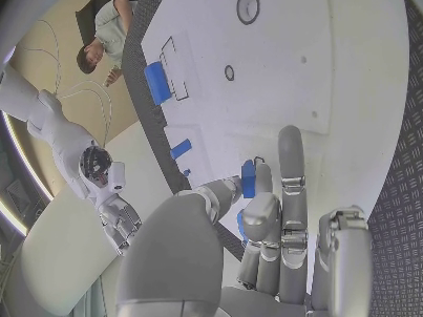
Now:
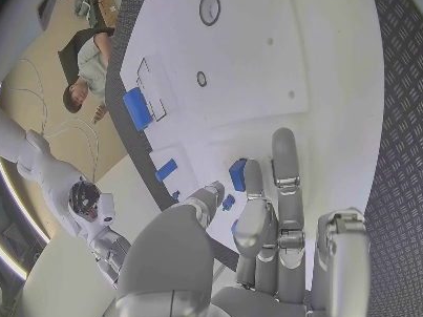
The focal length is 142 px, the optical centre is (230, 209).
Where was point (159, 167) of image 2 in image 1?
[173, 145]
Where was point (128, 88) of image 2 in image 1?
[149, 61]
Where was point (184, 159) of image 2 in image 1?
[199, 141]
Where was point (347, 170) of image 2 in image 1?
[353, 194]
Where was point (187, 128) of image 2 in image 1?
[207, 114]
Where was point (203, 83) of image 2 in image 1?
[230, 77]
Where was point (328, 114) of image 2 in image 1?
[344, 141]
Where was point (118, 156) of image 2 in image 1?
[129, 121]
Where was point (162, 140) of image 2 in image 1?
[179, 118]
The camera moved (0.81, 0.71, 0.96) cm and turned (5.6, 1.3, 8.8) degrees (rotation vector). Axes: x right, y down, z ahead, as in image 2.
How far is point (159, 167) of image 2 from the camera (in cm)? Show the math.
In image 1: (173, 145)
Lens distortion: too large to triangulate
Depth by eye ≈ 28.8 cm
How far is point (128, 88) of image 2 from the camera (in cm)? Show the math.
In image 1: (149, 61)
Lens distortion: too large to triangulate
Depth by eye ≈ 20.4 cm
